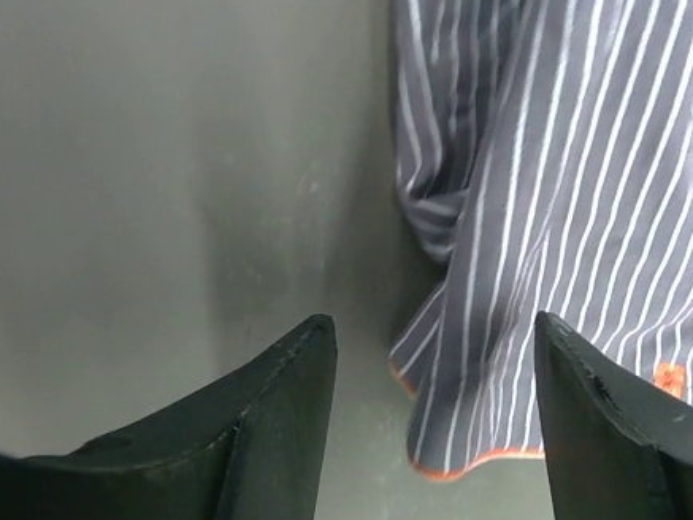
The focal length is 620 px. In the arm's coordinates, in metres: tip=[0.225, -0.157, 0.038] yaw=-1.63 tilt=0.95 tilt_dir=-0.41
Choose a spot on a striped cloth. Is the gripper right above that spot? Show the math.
Striped cloth: at (627, 42)
Where the gripper would land: (392, 319)
Error right in the image ≈ 0.044 m
Error up in the image ≈ 0.070 m
Image right, in the arm's axes = (cos(yaw), sin(yaw)) = (cos(-1.63), sin(-1.63)) = (-0.059, -0.998)
Image up, in the arm's axes = (-sin(yaw), cos(yaw)) = (0.998, -0.059)
Move = error right × image right + error up × image up = 0.044 × (-0.059, -0.998) + 0.070 × (0.998, -0.059) = (0.067, -0.048) m
New position = tip + move = (0.225, -0.157) + (0.067, -0.048) = (0.292, -0.205) m
Length of the move = √(0.067² + (-0.048)²) = 0.082 m
Lined up (within 0.02 m)? 0.082 ≥ 0.02, so no
